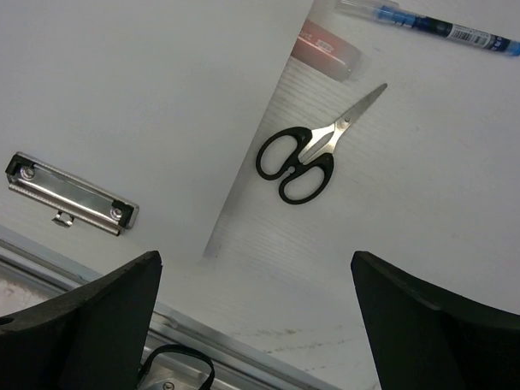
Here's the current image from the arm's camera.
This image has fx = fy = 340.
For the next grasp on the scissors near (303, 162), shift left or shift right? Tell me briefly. Right for the scissors near (303, 162).
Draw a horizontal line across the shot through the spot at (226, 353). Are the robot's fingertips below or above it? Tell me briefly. The robot's fingertips appear above the spot at (226, 353) in the shot.
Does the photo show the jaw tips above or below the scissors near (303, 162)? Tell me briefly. The jaw tips appear below the scissors near (303, 162) in the photo.
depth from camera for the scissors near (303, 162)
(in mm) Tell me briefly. Depth: 261 mm.
